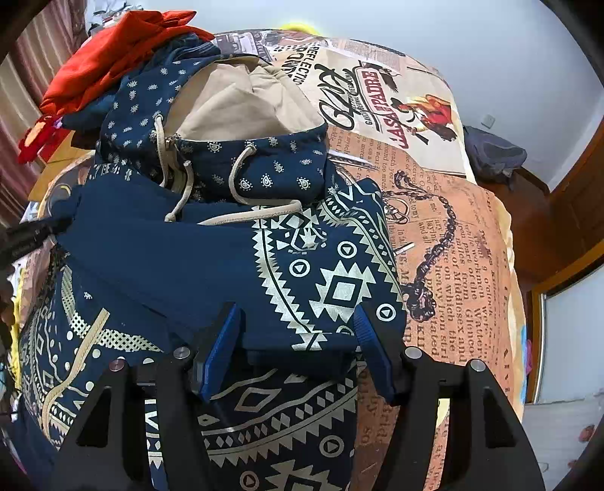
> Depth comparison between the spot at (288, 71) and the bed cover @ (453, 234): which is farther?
the spot at (288, 71)
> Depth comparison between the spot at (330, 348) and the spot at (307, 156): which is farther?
the spot at (307, 156)
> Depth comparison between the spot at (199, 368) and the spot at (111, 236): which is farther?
the spot at (111, 236)
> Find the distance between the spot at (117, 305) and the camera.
about 13.6 cm
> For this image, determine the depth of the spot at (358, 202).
about 17.1 cm
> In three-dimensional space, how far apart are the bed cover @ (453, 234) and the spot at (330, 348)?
about 15.8 cm
